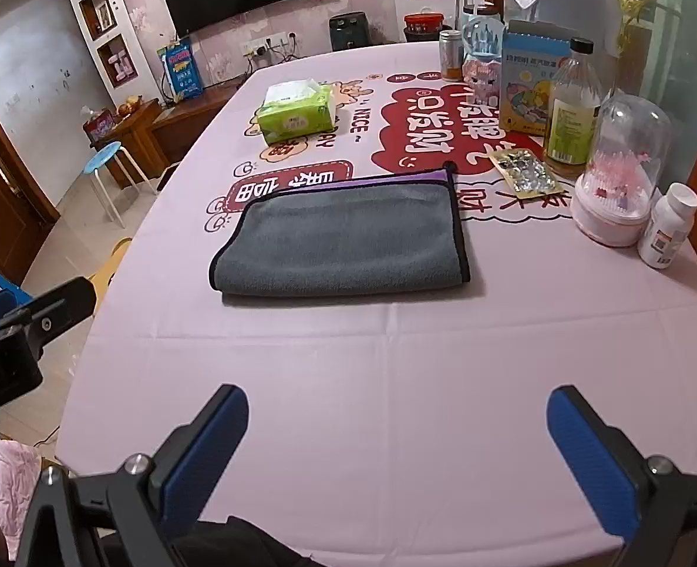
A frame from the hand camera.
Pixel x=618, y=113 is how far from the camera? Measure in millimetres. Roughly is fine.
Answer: 261
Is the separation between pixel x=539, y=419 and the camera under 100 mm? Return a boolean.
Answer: False
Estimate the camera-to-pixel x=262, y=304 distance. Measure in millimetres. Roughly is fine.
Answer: 409
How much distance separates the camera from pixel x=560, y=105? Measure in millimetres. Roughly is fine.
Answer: 358
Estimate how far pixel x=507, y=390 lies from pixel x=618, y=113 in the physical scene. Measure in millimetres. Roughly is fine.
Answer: 307
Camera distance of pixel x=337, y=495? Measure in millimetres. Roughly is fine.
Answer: 269
